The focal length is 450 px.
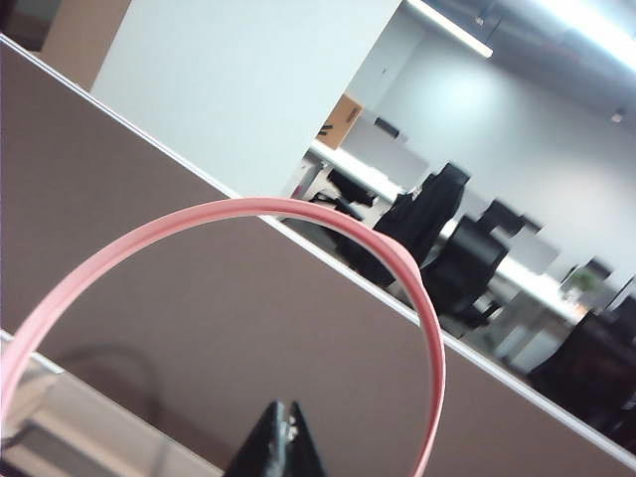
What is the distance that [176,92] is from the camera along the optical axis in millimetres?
1820

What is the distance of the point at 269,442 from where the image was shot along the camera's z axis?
0.082m

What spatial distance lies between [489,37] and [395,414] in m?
5.724

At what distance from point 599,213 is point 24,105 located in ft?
17.971

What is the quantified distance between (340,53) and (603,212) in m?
4.070

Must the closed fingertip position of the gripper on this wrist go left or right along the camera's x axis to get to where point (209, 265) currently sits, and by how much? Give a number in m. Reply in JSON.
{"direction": "left", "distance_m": 0.118}

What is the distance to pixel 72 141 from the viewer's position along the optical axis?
1.588 ft

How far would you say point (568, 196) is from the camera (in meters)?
5.051

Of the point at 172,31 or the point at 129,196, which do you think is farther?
the point at 172,31

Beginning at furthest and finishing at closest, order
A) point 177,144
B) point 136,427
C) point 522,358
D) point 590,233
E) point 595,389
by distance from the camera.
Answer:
point 590,233
point 522,358
point 595,389
point 177,144
point 136,427

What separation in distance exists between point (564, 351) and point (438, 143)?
3.264 metres

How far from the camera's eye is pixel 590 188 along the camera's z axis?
4.945 meters

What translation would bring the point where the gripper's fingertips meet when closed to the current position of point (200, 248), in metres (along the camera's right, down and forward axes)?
(-0.127, -0.024, 0.400)

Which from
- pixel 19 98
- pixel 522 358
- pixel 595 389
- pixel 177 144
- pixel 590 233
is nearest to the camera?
pixel 19 98

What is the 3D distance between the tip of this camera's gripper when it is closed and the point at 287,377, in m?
0.447

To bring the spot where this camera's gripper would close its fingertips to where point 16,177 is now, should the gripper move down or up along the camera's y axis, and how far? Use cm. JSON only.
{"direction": "up", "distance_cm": 10.4}

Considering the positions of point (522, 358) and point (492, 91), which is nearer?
point (522, 358)

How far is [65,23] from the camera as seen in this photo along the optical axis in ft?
6.331

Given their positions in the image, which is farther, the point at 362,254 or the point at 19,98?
the point at 362,254

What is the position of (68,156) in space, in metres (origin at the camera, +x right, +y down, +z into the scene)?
(-0.275, -0.087, 0.489)

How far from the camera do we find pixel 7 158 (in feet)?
1.643

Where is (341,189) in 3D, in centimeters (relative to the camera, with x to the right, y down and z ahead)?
(16.8, -45.7, 431.6)

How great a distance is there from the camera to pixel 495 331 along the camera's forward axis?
442.9 centimetres

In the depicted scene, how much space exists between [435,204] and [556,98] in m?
3.388

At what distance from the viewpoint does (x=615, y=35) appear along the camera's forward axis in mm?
4266

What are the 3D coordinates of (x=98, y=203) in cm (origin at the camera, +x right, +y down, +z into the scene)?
(-24.7, -3.7, 49.9)

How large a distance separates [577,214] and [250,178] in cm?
418.9
